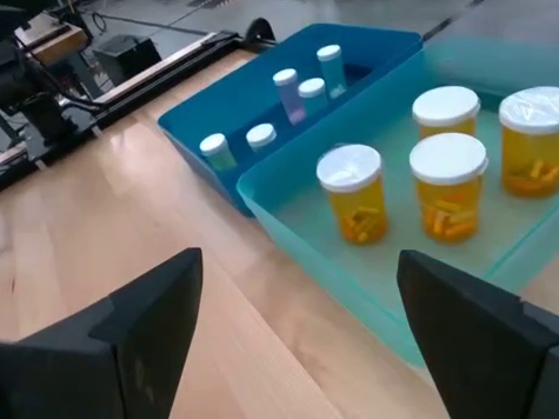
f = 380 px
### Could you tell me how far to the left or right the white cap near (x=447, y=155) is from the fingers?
0.107 meters to the right, more or less.

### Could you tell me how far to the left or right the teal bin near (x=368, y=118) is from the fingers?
0.088 meters to the right, more or less.

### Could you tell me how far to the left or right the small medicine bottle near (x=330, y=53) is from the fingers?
0.063 meters to the right, more or less.

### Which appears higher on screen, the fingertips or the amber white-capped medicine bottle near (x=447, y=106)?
In the shot, the amber white-capped medicine bottle near (x=447, y=106) appears higher than the fingertips.

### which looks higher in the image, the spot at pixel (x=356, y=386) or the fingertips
The fingertips are higher in the image.

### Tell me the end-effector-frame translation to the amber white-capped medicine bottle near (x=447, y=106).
It's 0.124 meters to the right, 0.026 meters up and 0.191 meters forward in the gripper's frame.

